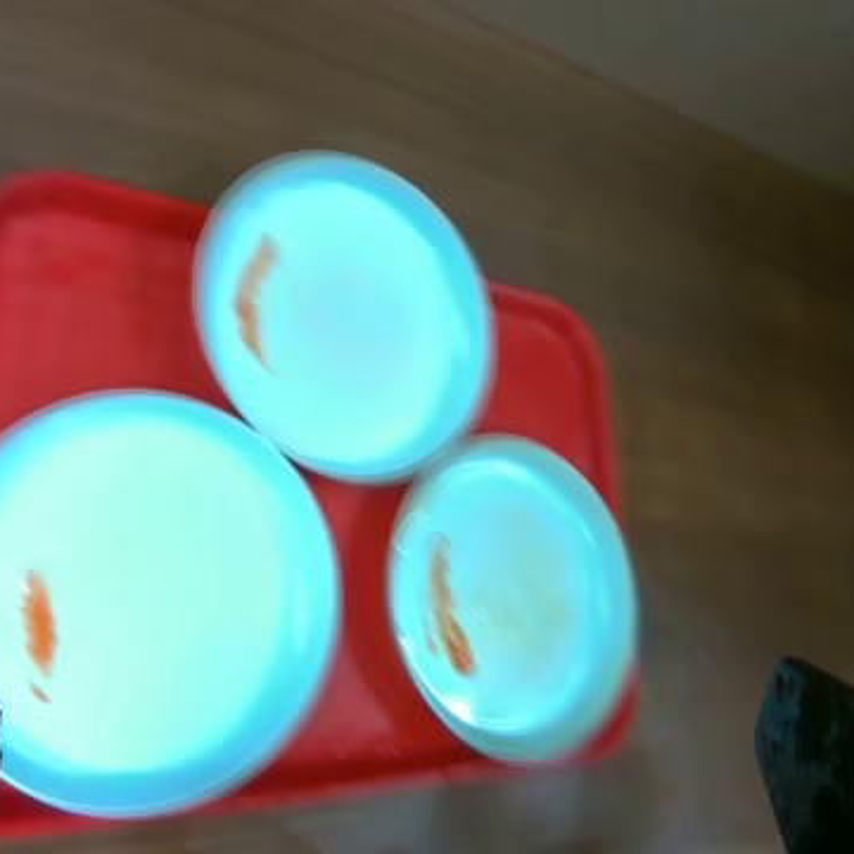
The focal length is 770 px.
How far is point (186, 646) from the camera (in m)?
0.364
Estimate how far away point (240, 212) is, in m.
0.401
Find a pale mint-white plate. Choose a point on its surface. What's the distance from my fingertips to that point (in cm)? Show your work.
Where the fingertips would meet: at (368, 702), depth ~ 9.5 cm
Pale mint-white plate: at (129, 513), depth ~ 36.3 cm
Forward = object depth - fingertip depth = 36.3 - 9.5 = 26.8 cm
Right of the fingertips ~ -11.6 cm
Down from the fingertips ~ 0.6 cm
Distance = sqrt(forward**2 + right**2 + down**2) = sqrt(26.8**2 + (-11.6)**2 + 0.6**2) = 29.2 cm
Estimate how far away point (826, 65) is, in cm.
64.7
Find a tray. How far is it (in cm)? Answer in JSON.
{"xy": [72, 321], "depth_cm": 37.5}
